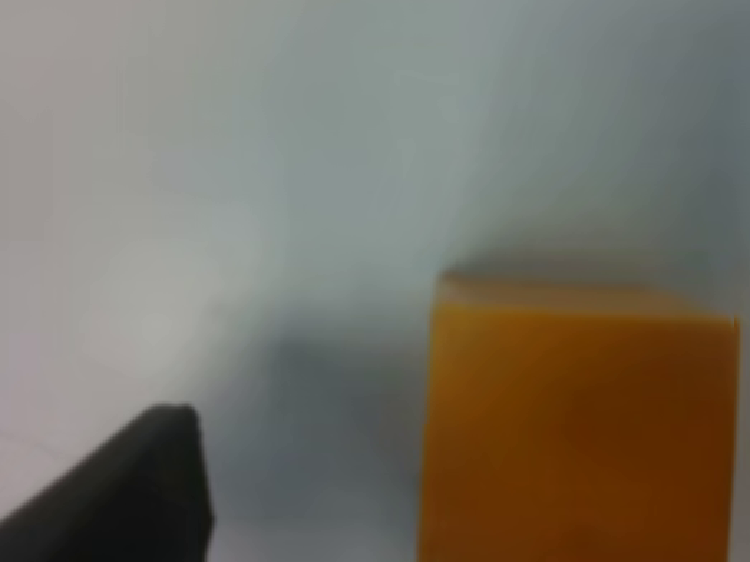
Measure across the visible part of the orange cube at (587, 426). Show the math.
Actual span ≈ 3.8 cm
Edges: (426, 417), (734, 435)
Span in the image = √((734 - 426)² + (435 - 417)²) = 309 px
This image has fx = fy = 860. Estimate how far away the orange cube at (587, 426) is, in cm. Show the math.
Depth = focal length · actual span / span in the image = 860 · 3.8 / 309 = 10.6 cm
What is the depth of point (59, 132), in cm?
14.6
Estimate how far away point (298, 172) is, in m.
0.146
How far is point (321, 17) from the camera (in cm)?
14.6
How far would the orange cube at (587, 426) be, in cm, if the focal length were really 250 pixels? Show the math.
Depth = focal length · actual span / span in the image = 250 · 3.8 / 309 = 3.1 cm
